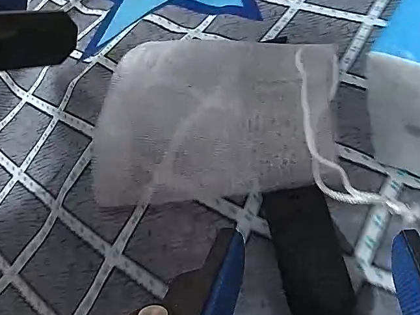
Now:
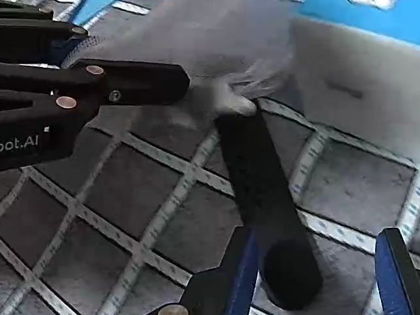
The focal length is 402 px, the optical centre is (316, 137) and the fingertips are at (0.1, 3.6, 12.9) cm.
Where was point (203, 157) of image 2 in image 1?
[257, 202]
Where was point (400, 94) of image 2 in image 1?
out of view
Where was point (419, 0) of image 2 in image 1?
out of view
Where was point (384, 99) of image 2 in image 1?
out of view
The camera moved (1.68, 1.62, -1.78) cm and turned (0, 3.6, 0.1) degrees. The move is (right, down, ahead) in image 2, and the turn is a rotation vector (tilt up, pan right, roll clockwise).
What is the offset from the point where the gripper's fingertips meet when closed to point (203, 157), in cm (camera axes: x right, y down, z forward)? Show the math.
Same point in image 1: (257, 202)
Lens distortion: small
Without the rotation = (257, 202) rotated by (0, -3.6, -0.1) degrees = (231, 203)
Parallax in y = 203 - 157 = 46 px
Pixels from centre = 203 - 137 = 66 px
Depth = (focal length · move down - pixels from centre · move ahead) / parallax = (402 · 1.62 - 66 · (-1.78)) / 46 = (651.24 - (-117.48)) / 46 = 768.72 / 46 = 16.7 cm
Right of the camera = (x - centre x) · depth / focal length = (203 - 316) · 16.7 / 402 = -4.7 cm
Down from the camera = (y - centre y) · depth / focal length = (157 - 137) · 16.7 / 402 = 0.8 cm
From the fingertips = (right, down, depth) - fingertips = (-4.7, 0.8, 16.7) - (0.1, 3.6, 12.9) = (-4.8, -2.8, 3.8) cm
If I closed now, would that point be between the fingertips? no
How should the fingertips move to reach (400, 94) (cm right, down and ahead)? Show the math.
Same point in image 1: out of view, so can't triangulate
Estimated depth ≈ 12.9 cm
Right of the camera = (x - centre x) · depth / focal length = (400 - 316) · 12.9 / 402 = 2.7 cm
Down from the camera = (y - centre y) · depth / focal length = (94 - 137) · 12.9 / 402 = -1.4 cm
From the fingertips = (right, down, depth) - fingertips = (2.7, -1.4, 12.9) - (0.1, 3.6, 12.9) = (2.6, -5.0, 0.0) cm
If I closed now, would that point be between the fingertips? no
